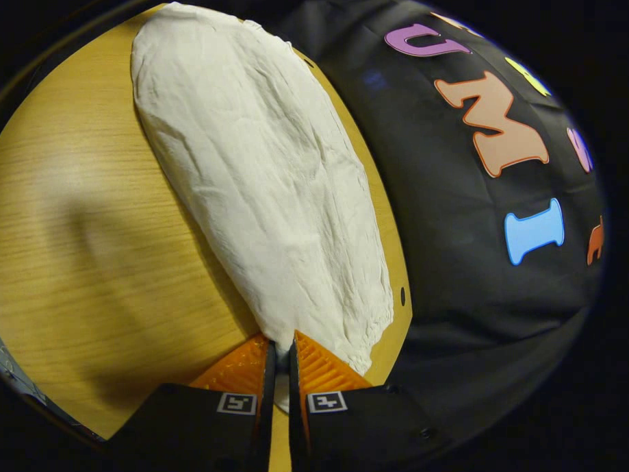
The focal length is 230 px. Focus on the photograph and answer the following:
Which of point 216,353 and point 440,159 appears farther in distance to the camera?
point 440,159

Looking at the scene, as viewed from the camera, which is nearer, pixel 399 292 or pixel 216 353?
pixel 216 353

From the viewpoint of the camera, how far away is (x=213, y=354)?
9.9 cm

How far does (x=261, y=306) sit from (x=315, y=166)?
163mm

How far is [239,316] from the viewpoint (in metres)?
0.123

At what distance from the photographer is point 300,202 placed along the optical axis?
0.643 feet

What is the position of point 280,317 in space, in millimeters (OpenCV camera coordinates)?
(-21, 61, 134)

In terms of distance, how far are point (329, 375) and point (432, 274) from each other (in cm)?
69.3

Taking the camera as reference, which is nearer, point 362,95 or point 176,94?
point 176,94

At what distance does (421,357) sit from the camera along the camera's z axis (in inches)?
25.00

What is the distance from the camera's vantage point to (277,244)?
0.155m

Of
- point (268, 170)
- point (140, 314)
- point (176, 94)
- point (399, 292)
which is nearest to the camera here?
point (140, 314)

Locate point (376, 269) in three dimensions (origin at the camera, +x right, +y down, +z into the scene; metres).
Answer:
(0.103, 0.061, 0.346)

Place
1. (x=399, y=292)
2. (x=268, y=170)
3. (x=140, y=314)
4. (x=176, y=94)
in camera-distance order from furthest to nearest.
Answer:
(x=399, y=292), (x=268, y=170), (x=176, y=94), (x=140, y=314)

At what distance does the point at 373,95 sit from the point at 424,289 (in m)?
0.809

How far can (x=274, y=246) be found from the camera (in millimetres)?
151

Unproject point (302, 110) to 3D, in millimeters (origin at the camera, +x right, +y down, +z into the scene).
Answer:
(-7, -156, 205)

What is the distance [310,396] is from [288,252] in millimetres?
116

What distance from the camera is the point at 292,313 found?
0.147m

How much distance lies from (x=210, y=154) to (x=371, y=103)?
802mm

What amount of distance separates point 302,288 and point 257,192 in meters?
0.091

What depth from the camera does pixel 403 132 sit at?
63.7cm

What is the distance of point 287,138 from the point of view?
0.198 m
